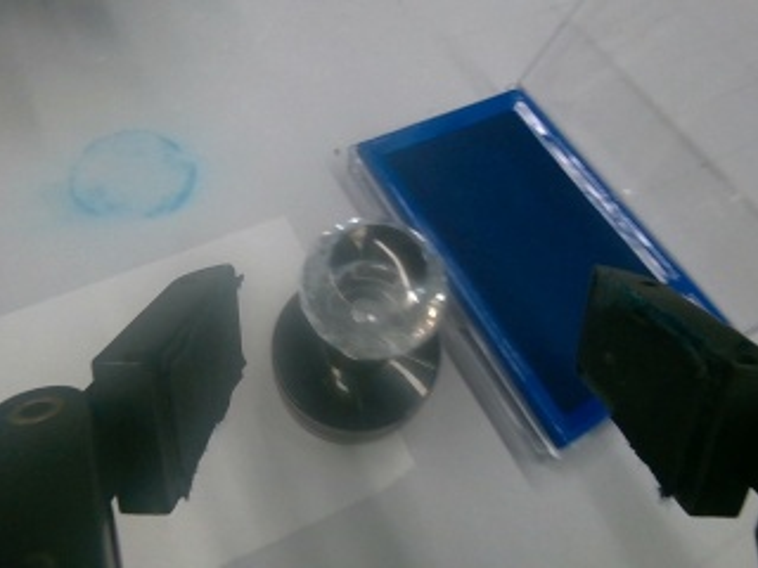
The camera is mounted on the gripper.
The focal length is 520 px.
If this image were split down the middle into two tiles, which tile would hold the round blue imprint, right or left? left
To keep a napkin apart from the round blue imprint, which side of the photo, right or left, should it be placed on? right
